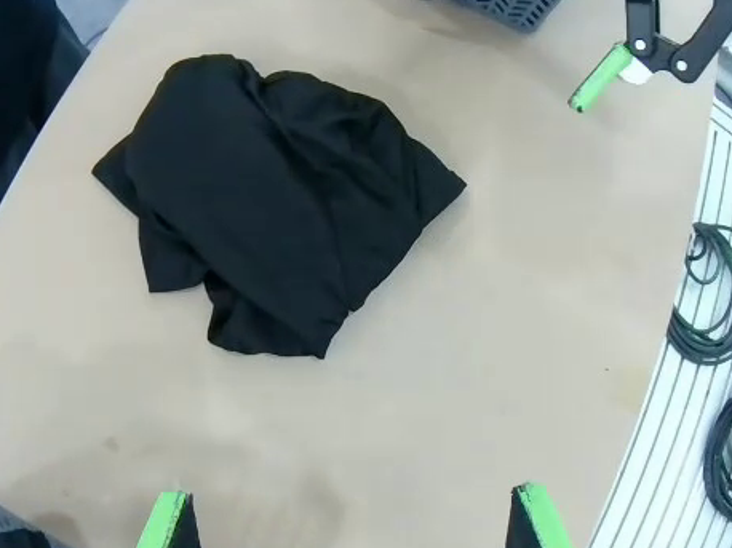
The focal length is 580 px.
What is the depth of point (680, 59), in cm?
18.3
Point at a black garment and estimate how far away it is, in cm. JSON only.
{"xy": [280, 189], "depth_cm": 41.7}
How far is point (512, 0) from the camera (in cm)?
47.1
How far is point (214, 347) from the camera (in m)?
0.45
